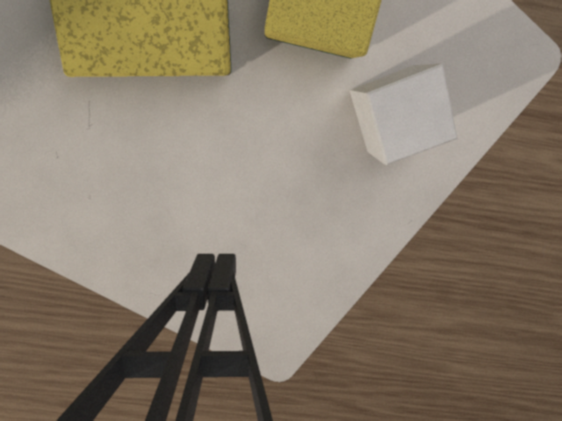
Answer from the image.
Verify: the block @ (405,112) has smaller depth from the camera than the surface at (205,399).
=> Yes
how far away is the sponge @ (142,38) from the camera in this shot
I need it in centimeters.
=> 21.5 cm
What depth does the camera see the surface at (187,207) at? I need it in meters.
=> 0.278 m
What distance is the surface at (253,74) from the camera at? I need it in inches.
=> 9.7 in
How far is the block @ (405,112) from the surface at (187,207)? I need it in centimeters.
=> 16.5 cm
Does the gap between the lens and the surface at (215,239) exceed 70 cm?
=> No
